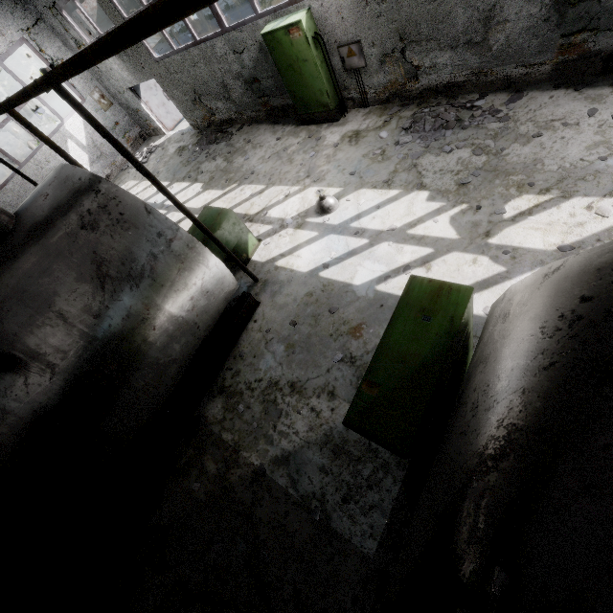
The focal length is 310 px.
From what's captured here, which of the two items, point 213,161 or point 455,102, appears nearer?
point 455,102

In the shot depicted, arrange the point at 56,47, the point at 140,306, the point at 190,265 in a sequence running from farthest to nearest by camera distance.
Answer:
1. the point at 56,47
2. the point at 190,265
3. the point at 140,306

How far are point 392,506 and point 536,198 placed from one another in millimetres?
5303

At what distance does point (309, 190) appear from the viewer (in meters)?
7.90

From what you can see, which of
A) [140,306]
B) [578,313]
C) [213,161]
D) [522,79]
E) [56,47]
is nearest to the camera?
[578,313]

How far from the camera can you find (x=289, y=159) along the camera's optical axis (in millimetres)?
9016

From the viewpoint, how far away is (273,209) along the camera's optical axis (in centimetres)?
819

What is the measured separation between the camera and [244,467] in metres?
5.09

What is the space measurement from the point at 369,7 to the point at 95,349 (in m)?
8.48

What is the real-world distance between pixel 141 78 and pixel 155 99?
1957 millimetres

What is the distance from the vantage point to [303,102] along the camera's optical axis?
8.90 metres

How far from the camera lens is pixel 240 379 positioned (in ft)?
19.6

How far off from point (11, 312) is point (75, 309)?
671 mm

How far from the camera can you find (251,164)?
9.87m

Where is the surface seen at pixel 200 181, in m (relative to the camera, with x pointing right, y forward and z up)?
(-3.75, 10.85, 4.43)

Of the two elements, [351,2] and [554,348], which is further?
[351,2]

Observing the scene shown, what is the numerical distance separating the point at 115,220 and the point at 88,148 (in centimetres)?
1373

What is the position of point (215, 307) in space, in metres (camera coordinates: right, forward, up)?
(-1.68, 5.62, -0.03)

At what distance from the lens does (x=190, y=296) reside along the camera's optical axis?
195 inches

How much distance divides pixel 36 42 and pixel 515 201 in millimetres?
17901

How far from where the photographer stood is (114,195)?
432 cm

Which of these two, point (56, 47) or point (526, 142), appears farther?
point (56, 47)

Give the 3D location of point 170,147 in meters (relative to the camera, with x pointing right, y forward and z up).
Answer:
(-6.07, 13.73, 7.10)
